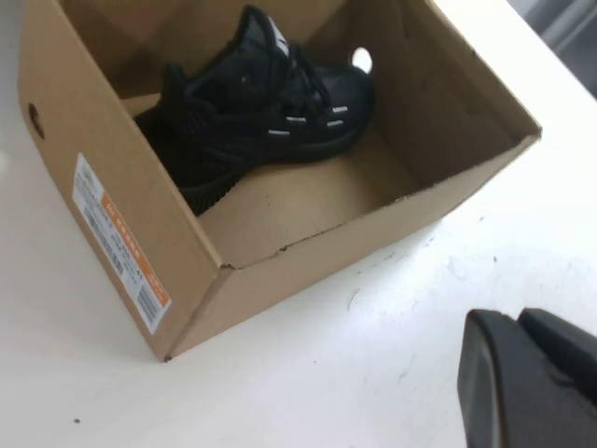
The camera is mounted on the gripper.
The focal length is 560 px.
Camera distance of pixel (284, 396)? It's about 38.3 cm away.
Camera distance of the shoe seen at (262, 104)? It's about 40.0 cm away.
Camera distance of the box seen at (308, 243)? It's about 29.8 cm away.
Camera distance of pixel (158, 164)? It's about 27.6 cm away.
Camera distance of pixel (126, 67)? It's about 42.1 cm away.
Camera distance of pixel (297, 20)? It's about 50.0 cm away.
